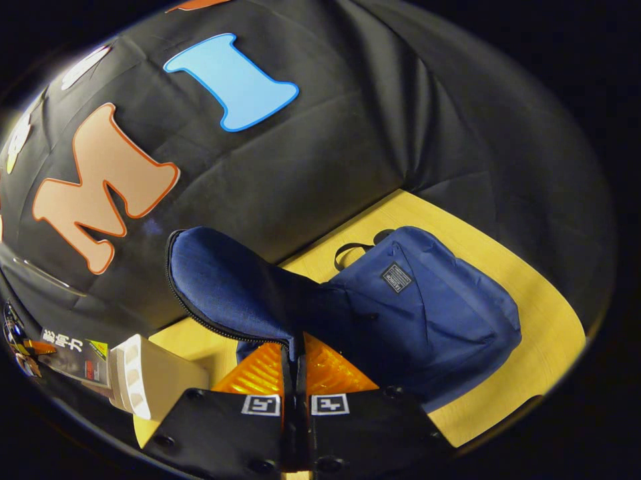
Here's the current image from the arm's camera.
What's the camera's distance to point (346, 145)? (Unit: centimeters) 39.5 cm, roughly.
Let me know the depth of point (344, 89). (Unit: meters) It's roughly 0.329 m from the lens.
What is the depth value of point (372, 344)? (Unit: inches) 9.1 in, roughly.
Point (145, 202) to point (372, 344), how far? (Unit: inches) ~18.0 in
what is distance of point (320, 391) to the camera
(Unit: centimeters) Its depth is about 7.7 cm.
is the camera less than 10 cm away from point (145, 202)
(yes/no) No.
